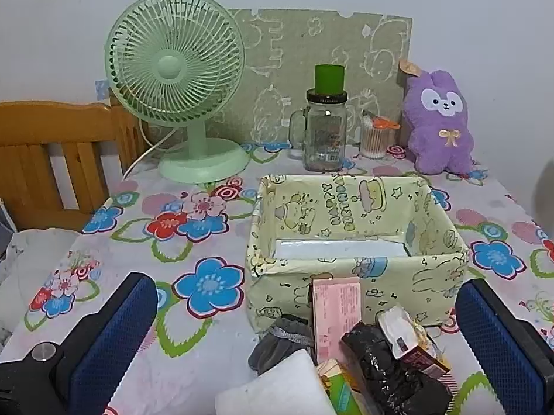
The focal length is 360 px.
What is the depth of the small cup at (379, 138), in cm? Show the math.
Physical size ≈ 7.6 cm
Edges: (360, 131), (394, 144)
Size in the image = √((394 - 360)² + (144 - 131)²) = 36 px
Depth = focal length × physical size / size in the image = 360 × 7.6 / 36 = 76.0 cm
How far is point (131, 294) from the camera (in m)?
0.09
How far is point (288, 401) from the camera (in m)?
0.21
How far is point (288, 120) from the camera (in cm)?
76.6
